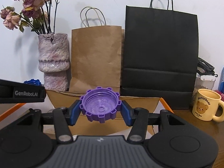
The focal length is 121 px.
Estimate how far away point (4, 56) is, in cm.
66.8
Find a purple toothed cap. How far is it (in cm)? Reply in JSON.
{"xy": [100, 105], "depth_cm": 14.9}
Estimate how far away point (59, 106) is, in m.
0.335
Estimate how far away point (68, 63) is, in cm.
47.8
